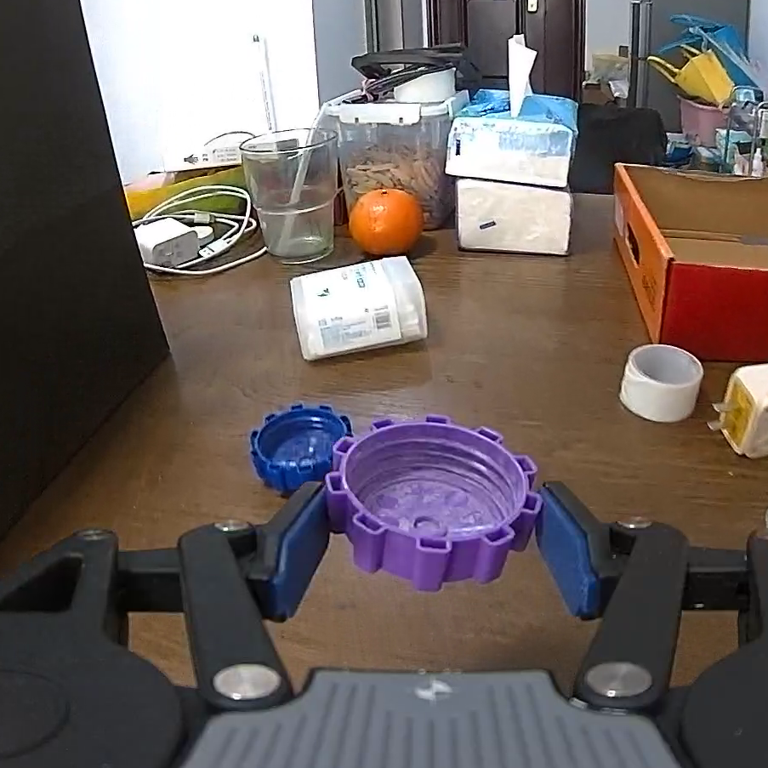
the purple cap est. width: 4.9 cm.
viewer distance to the box at pixel (743, 270): 35.6 cm.
the purple cap distance to camera: 15.5 cm.
